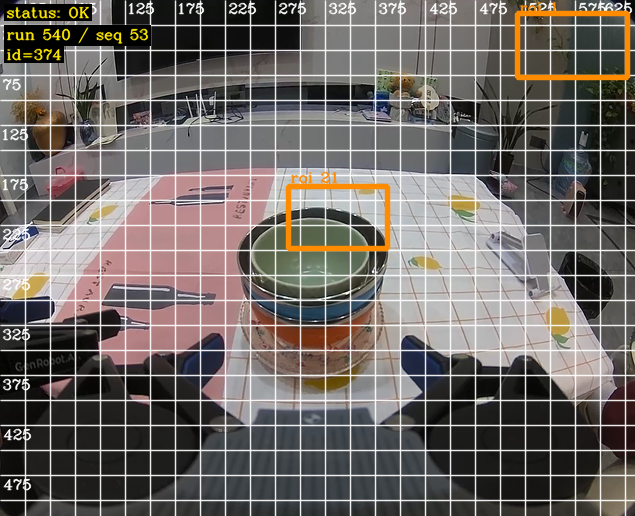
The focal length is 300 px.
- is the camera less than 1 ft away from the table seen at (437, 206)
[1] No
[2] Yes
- [1] No
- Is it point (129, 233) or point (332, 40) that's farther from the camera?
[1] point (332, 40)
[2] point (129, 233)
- [1] point (332, 40)
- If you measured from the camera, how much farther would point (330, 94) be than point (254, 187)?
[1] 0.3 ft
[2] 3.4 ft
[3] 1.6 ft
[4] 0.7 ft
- [2] 3.4 ft
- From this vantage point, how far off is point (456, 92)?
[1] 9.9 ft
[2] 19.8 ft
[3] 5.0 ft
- [3] 5.0 ft
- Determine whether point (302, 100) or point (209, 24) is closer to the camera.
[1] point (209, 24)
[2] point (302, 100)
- [1] point (209, 24)
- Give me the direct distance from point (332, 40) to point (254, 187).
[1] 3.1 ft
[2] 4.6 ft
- [2] 4.6 ft
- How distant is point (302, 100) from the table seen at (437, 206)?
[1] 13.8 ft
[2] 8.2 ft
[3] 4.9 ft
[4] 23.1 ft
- [3] 4.9 ft
